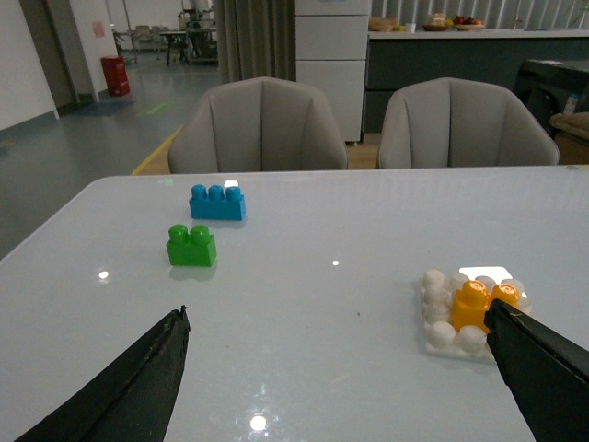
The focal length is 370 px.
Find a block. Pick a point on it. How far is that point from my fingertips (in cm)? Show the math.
Where the fingertips would meet: pixel (326, 303), depth ≈ 10.2 cm
Block: pixel (217, 204), depth ≈ 66.2 cm
Ahead = object depth - fingertip depth = 66.2 - 10.2 = 56.0 cm
Right of the fingertips ≈ -14.7 cm
Down from the fingertips ≈ -6.0 cm
Straight-line distance = sqrt(ahead^2 + right^2 + down^2) = sqrt(56.0^2 + (-14.7)^2 + (-6.0)^2) = 58.2 cm
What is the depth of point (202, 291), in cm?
50.4
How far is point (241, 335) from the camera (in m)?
0.43
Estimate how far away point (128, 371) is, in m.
0.07
